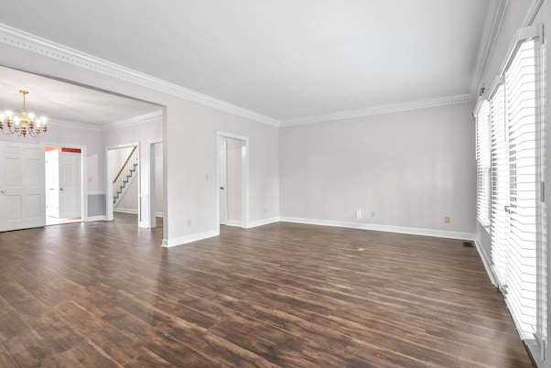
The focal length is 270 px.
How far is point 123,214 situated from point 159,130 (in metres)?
4.31

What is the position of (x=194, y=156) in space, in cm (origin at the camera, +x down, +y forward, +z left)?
(-52, 506, 154)

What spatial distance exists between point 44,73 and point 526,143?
4.59 meters

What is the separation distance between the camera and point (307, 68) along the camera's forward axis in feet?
12.9

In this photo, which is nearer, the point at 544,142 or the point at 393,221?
the point at 544,142

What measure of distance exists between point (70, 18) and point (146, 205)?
464 centimetres

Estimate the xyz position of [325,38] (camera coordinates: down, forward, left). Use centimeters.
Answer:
(-167, 308, -57)

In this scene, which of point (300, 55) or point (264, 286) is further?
point (300, 55)

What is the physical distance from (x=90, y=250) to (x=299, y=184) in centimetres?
475

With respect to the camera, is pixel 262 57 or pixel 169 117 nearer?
pixel 262 57

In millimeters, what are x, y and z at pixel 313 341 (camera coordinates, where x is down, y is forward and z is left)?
(1132, 1959, -271)

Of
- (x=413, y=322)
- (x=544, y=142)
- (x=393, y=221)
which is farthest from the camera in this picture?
(x=393, y=221)

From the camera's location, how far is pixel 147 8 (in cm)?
249

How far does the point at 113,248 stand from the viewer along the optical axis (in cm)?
460

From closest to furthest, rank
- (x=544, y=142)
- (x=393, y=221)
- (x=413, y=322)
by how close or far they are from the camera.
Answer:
(x=544, y=142) → (x=413, y=322) → (x=393, y=221)

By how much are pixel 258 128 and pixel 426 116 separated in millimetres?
3740

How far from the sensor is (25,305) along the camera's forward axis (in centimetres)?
250

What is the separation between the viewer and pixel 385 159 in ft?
19.7

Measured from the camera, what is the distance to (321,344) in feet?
6.32

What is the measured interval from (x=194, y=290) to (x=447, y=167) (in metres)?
5.14

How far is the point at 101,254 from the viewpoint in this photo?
4.20 meters

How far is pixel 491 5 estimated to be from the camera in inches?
97.9

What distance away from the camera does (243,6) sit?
8.13 feet
